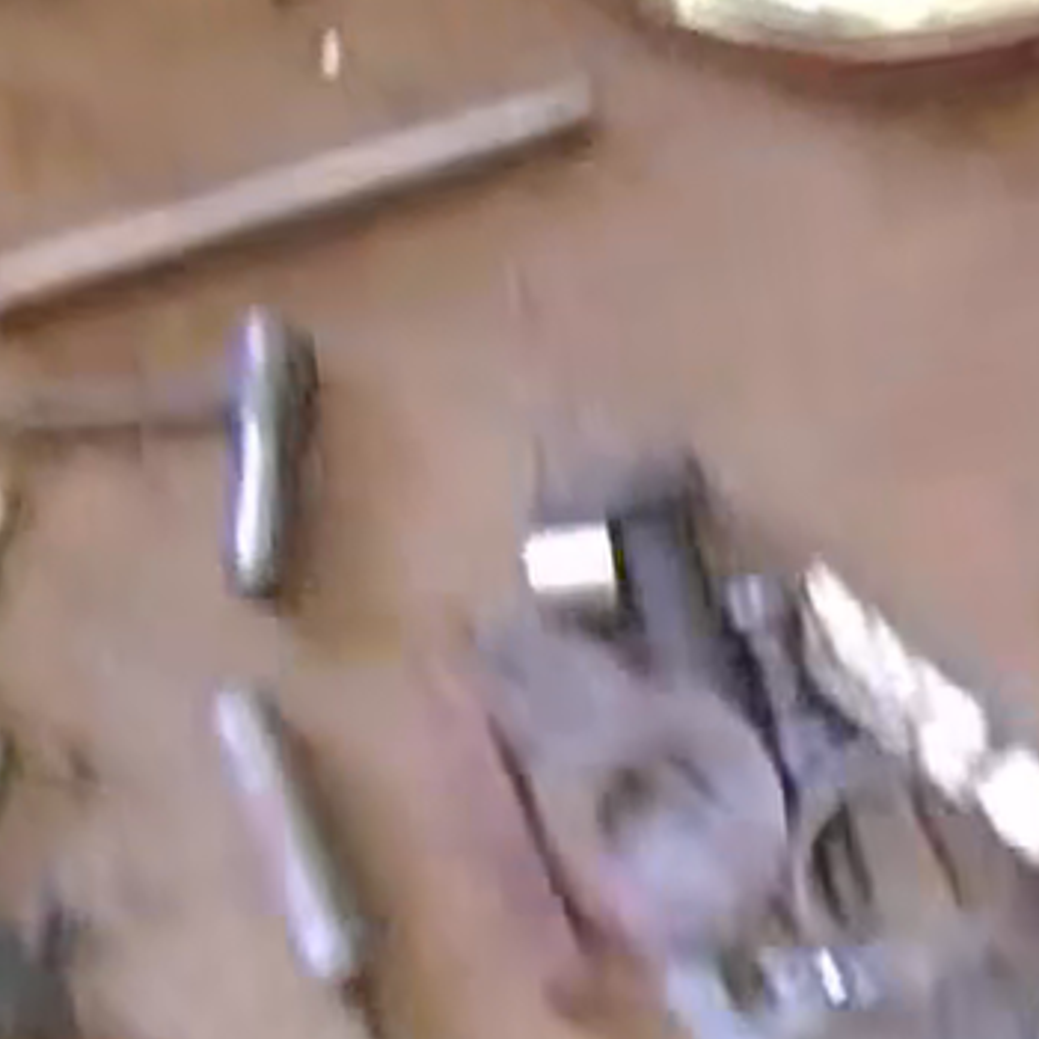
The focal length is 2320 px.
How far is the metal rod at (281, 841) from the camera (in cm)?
40.7
